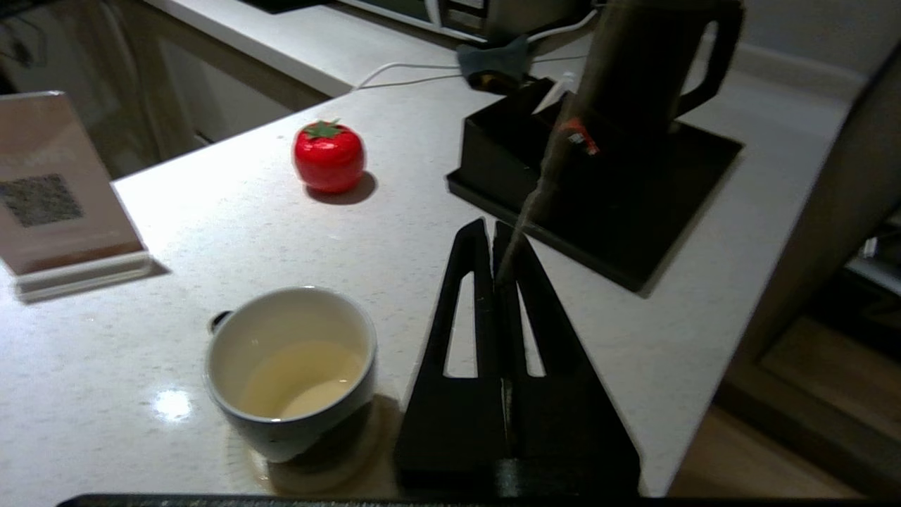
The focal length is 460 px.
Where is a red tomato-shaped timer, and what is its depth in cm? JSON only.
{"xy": [329, 155], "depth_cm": 46.8}
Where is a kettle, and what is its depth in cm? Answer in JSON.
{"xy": [654, 63], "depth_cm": 50.7}
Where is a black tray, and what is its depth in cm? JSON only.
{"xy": [633, 226], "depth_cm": 48.8}
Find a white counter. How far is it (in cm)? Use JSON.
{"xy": [232, 232], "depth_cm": 45.4}
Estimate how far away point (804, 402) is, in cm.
111.2
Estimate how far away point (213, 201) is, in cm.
48.6
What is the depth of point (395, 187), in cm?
52.3
